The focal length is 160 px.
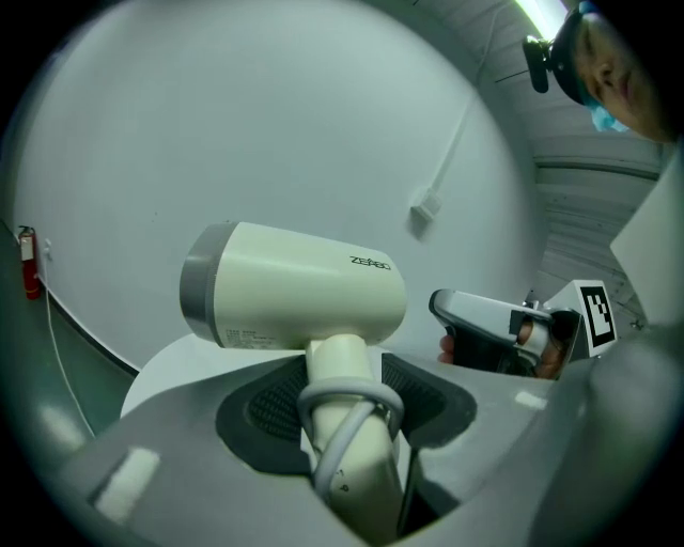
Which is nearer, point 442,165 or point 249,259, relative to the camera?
point 249,259

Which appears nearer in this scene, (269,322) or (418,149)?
(269,322)

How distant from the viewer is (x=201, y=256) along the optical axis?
0.063 metres

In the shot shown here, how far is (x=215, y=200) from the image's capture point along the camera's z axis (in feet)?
1.126

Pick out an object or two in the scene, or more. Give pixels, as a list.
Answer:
- handle (367,449)

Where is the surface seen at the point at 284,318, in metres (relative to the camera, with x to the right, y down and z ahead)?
(-0.028, 0.022, 0.073)

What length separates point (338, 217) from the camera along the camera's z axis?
0.449 metres

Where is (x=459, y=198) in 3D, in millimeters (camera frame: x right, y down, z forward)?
(474, -309, 537)

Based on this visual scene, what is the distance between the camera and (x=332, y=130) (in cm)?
36.5

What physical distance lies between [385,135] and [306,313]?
1.889ft

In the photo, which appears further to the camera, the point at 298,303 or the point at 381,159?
the point at 381,159

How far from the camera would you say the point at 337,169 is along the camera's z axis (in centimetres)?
40.5

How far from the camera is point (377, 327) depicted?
0.091 meters

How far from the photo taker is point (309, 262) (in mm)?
79

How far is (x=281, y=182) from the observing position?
38.0cm

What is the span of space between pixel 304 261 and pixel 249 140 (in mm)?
480

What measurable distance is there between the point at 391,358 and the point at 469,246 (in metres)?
0.801

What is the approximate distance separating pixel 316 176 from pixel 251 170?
0.577ft
